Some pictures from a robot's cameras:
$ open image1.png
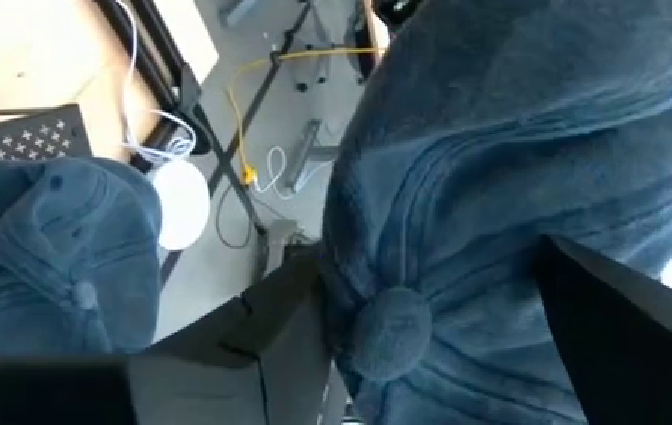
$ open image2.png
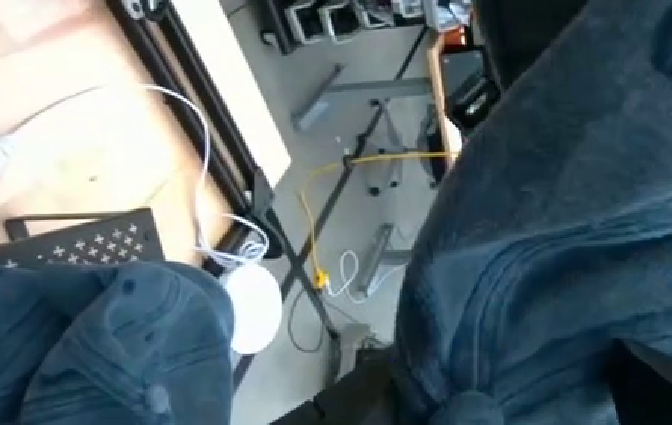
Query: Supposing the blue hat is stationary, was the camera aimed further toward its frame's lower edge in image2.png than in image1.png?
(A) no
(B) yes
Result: A
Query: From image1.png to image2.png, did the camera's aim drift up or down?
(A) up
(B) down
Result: A
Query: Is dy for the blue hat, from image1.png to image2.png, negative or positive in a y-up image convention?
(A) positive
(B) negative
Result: B
